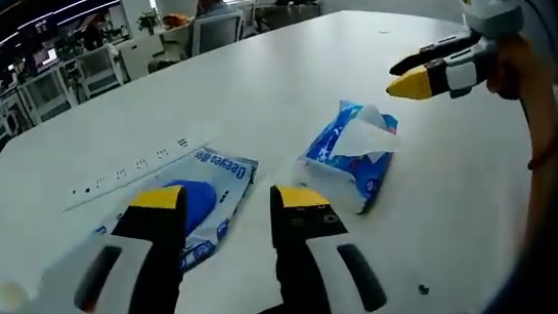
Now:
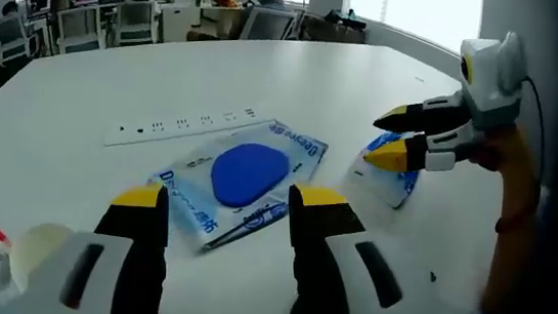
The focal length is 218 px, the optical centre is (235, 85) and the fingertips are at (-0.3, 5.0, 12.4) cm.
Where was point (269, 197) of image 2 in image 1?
[193, 237]
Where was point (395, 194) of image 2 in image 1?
[353, 199]
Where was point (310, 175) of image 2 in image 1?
[238, 204]
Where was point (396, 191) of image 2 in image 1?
[353, 196]
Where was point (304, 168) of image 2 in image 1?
[232, 196]
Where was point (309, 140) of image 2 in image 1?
[236, 161]
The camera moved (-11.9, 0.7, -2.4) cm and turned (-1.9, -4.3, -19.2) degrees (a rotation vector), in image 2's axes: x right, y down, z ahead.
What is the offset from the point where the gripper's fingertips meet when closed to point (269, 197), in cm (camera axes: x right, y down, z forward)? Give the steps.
Match in image 1: (193, 237)
Lens distortion: too large to triangulate
Estimated depth ≈ 22.1 cm
Right of the camera ≈ 3.9 cm
Down from the camera ≈ 12.6 cm
Offset = (right, down, depth) - fingertips = (3.9, 12.6, 22.1) - (-0.3, 5.0, 12.4) = (4.2, 7.6, 9.7) cm
Between the fingers? no
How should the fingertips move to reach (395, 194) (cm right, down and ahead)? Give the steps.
Match in image 1: (353, 199)
Lens distortion: too large to triangulate
Estimated depth ≈ 20.0 cm
Right of the camera ≈ 21.2 cm
Down from the camera ≈ 14.3 cm
Offset = (right, down, depth) - fingertips = (21.2, 14.3, 20.0) - (-0.3, 5.0, 12.4) = (21.5, 9.3, 7.6) cm
Between the fingers? no
